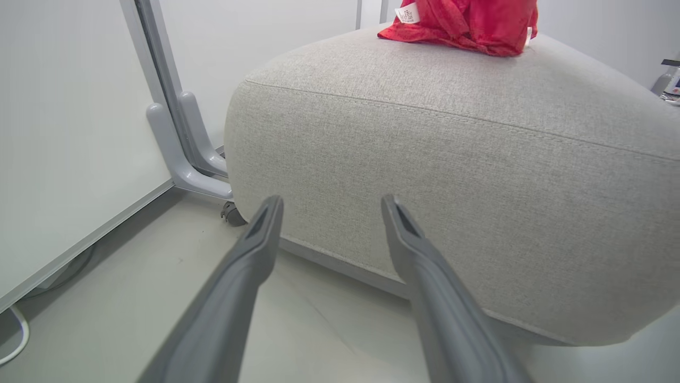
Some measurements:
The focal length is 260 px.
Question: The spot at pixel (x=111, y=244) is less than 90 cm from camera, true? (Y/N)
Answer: Y

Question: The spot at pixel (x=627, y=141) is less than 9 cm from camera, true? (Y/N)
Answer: N

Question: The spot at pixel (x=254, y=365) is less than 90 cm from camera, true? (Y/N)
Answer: Y

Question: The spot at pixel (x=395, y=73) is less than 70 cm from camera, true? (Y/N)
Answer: Y

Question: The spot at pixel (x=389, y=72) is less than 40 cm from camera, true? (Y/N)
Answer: Y

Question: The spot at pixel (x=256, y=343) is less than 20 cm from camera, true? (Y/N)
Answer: N

